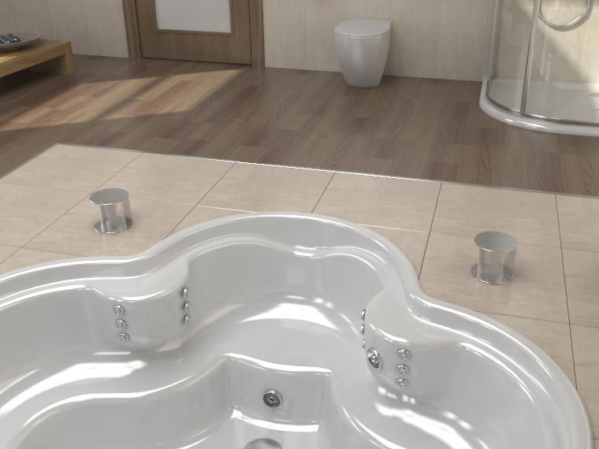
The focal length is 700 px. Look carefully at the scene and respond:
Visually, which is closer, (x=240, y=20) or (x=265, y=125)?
(x=265, y=125)

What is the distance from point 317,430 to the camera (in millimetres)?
2703

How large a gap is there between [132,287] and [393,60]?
2826 millimetres

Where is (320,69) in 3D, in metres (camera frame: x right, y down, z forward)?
(0.15, -1.09, 4.87)

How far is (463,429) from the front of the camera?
7.54ft

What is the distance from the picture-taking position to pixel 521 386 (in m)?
2.05

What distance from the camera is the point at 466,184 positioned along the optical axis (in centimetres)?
315

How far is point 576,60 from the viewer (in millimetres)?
3557

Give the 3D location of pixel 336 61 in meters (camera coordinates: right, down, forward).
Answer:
(0.26, -1.13, 4.82)

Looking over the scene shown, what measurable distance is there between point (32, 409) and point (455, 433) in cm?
146

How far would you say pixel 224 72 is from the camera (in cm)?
487

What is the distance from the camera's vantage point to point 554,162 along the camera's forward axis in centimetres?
337

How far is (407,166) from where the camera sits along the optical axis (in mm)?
3352

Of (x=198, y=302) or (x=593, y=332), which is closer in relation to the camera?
(x=593, y=332)

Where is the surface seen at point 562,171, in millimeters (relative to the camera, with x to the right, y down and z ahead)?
(1249, -252, 3277)

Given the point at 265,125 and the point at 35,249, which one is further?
the point at 265,125

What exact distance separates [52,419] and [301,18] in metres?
3.19

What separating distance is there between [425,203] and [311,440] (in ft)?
3.55

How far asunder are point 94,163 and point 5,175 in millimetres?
406

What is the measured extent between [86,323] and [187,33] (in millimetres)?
2982

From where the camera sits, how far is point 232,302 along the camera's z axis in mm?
2932

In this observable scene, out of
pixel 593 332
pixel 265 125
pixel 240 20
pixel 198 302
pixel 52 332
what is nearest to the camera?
pixel 593 332

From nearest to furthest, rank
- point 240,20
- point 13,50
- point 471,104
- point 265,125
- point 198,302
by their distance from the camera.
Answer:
1. point 198,302
2. point 265,125
3. point 471,104
4. point 13,50
5. point 240,20
